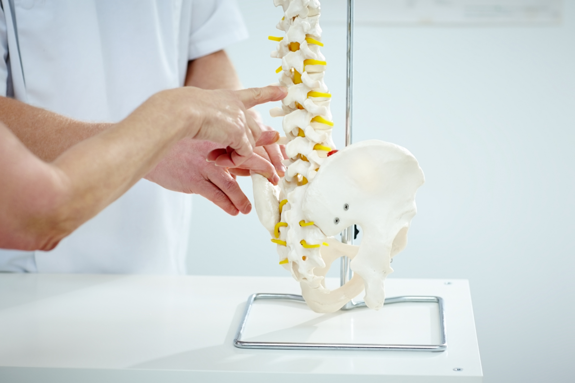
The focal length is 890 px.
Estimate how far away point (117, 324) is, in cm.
123.6
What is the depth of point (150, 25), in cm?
149.3
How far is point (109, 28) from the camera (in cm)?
147.9
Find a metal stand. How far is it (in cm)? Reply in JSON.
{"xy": [340, 345], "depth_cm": 113.6}
